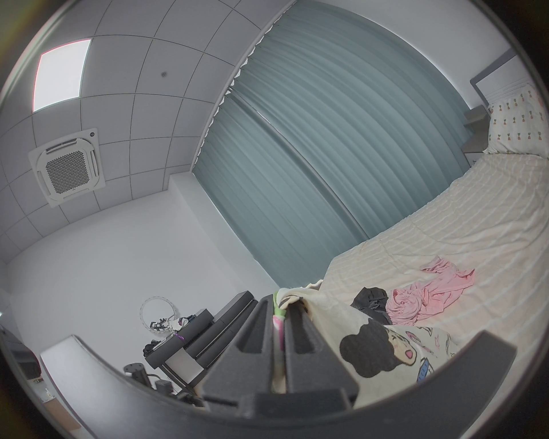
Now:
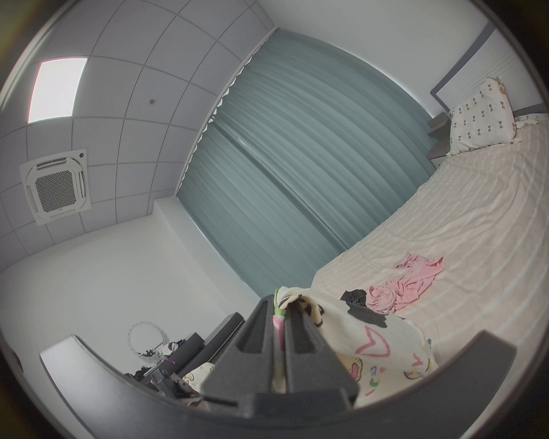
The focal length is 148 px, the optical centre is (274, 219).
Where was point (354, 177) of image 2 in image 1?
[383, 162]
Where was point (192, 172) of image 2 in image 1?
[208, 146]
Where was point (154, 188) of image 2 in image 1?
[169, 164]
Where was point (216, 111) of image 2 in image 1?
[234, 83]
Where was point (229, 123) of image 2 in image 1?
[247, 94]
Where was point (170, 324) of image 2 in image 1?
[182, 299]
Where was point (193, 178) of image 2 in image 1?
[209, 153]
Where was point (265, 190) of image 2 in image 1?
[284, 168]
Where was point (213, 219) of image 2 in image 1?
[229, 196]
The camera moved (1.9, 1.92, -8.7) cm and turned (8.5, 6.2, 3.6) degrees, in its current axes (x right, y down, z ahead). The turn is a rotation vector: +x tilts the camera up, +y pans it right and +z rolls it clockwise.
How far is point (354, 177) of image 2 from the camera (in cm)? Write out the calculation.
In image 1: (383, 162)
Lens distortion: too large to triangulate
Estimated depth: about 133.2 cm
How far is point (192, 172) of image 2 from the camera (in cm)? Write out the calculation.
In image 1: (208, 146)
Lens distortion: too large to triangulate
Estimated depth: about 225.6 cm
